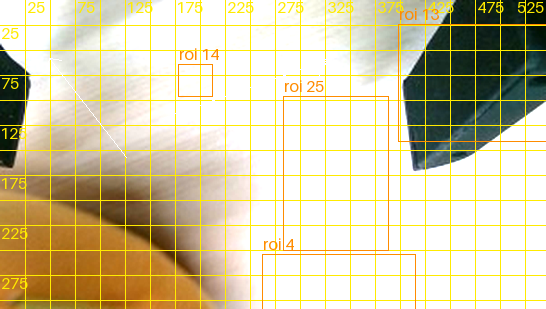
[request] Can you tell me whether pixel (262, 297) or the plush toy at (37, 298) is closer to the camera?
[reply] the plush toy at (37, 298)
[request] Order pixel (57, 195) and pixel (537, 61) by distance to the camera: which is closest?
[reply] pixel (537, 61)
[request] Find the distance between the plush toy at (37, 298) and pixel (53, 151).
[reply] 65 millimeters
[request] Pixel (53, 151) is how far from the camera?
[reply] 116 millimeters
